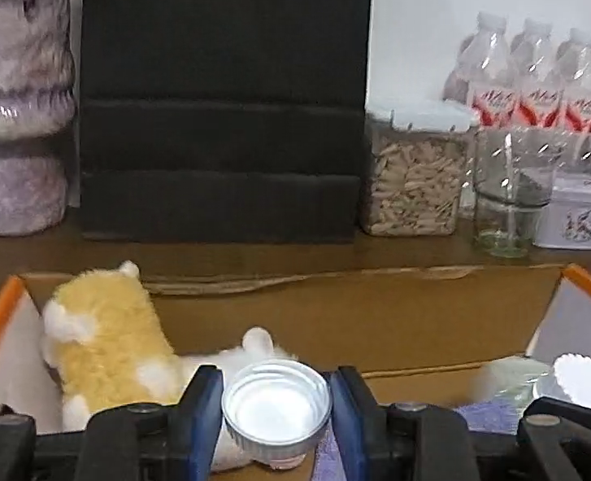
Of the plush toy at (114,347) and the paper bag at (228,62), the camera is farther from the paper bag.
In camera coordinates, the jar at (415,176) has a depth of 57 centimeters.
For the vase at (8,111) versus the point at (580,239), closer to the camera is the vase at (8,111).
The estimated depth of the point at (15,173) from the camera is 52 centimeters.
